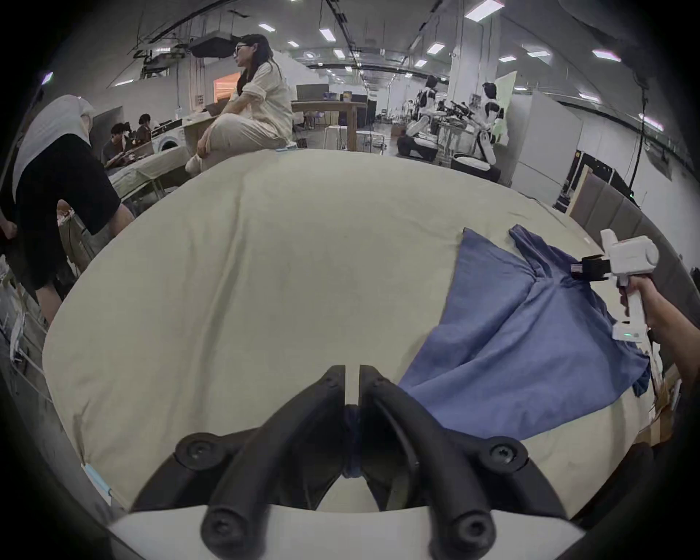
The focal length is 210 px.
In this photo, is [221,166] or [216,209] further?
[221,166]

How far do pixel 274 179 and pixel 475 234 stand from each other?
1.675 feet

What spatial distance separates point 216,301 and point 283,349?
108mm

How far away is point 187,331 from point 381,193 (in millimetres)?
466

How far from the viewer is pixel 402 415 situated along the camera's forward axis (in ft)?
0.222

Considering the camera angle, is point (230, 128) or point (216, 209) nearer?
point (216, 209)

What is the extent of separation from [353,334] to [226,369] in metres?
0.130

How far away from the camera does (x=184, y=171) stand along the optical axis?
1.189 metres

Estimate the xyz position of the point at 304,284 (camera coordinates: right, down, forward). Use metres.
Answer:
(-0.054, 0.004, 0.244)

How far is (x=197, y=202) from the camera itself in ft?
1.359

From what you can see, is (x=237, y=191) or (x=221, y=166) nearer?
(x=237, y=191)

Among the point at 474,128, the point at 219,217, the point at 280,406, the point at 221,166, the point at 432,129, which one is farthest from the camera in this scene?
the point at 432,129

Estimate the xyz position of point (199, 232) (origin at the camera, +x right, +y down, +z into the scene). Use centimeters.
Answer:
(-28.1, -9.0, 31.4)

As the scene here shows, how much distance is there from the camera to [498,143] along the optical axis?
2222 millimetres

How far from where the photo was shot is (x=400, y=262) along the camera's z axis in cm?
28.6

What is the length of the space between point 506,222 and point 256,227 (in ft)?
1.993

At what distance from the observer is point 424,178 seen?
613 mm

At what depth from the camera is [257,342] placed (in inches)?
7.28

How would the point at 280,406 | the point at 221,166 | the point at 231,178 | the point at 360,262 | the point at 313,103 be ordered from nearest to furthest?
the point at 280,406 < the point at 360,262 < the point at 231,178 < the point at 221,166 < the point at 313,103

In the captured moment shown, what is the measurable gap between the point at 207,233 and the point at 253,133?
841 millimetres

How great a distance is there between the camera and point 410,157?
2.973 metres

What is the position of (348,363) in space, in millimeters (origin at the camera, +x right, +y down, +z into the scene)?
(-2, 76, 179)

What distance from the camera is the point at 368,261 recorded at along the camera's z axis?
282 millimetres
